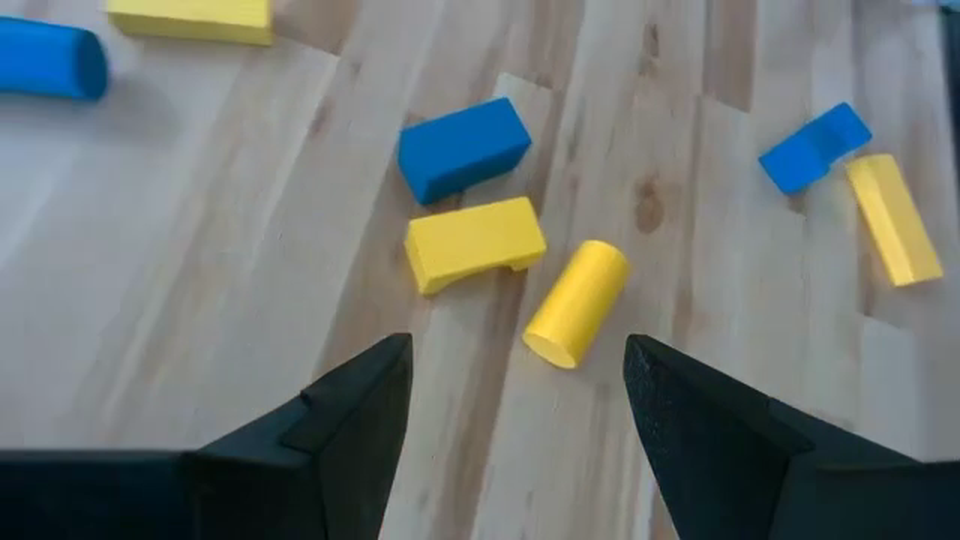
Please state the horizontal and vertical adjustment that aligns the gripper's axis with the blue block at pixel (462, 147). [millimetres] A rough figure will do.
Answer: Left by 21 mm, up by 33 mm
How far to the left or right of where the gripper is pointing is the yellow cylinder at pixel (576, 305) (millimetres)? A rough figure will do.
Answer: Right by 34 mm
Find the distance between the yellow block at pixel (474, 242) and the camera. [millimetres] A rough figure will do.
Answer: About 223 mm
fingertips to the yellow cylinder at pixel (576, 305), forward component along the tool axis only (millimetres)? A rough figure will do.
Answer: About 115 mm
